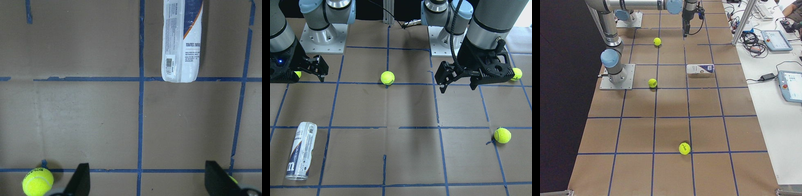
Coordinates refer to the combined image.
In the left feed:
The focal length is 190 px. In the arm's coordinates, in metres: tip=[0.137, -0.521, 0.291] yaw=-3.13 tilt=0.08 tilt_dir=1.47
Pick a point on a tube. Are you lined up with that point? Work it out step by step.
Tube: at (182, 41)
Spot straight below the gripper: (138, 101)
Offset right in the image ≈ 0.081 m
Offset up in the image ≈ 0.129 m
Image right, in the arm's axes = (cos(yaw), sin(yaw)) = (cos(-3.13), sin(-3.13)) = (-1.000, -0.012)
Image up, in the arm's axes = (-sin(yaw), cos(yaw)) = (0.012, -1.000)
Move = offset right × image right + offset up × image up = 0.081 × (-1.000, -0.012) + 0.129 × (0.012, -1.000) = (-0.079, -0.130) m
Goal = tip + move = (0.137, -0.521) + (-0.079, -0.130) = (0.058, -0.651) m
Distance to move = √((-0.079)² + (-0.130)²) = 0.152 m
Lined up (within 0.02 m)? 0.152 ≥ 0.02, so no
